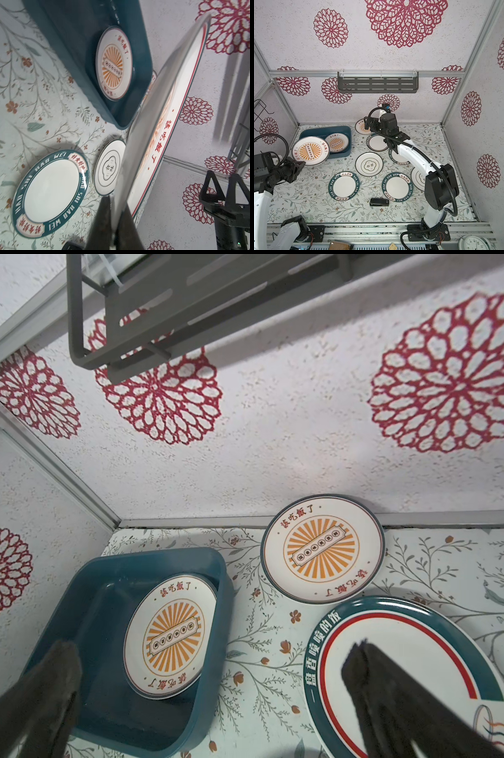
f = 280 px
Measured left/right from the fingertips, the teal-rimmed plate at (399, 637) sits 8 inches to the right.
The remaining forward travel before the fingers are even with the teal-rimmed plate at (399, 637) is 6 inches.
